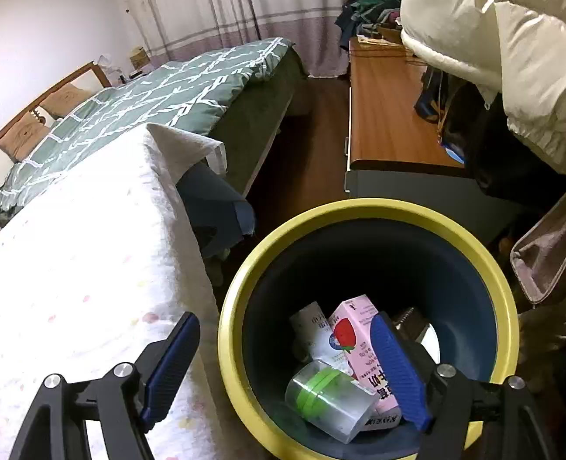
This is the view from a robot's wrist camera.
camera depth of the white carton located at (311, 328) = 27.7 centimetres
true distance the pink carton located at (352, 333) to the yellow-rimmed bin located at (239, 311) = 12.0 centimetres
dist the spot at pixel (235, 437) to the white carton located at (311, 328) = 16.3 centimetres
measured depth of the pink carton located at (352, 333) = 24.6 centimetres
